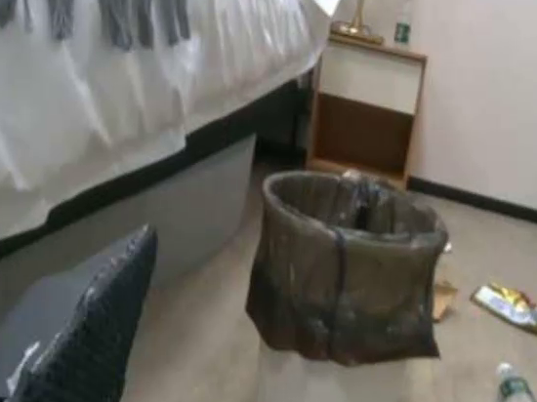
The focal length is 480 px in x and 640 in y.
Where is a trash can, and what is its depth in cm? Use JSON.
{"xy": [339, 298], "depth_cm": 52.7}
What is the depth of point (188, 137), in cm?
88.7
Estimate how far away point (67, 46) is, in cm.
46.1
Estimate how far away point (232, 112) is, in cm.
107.2
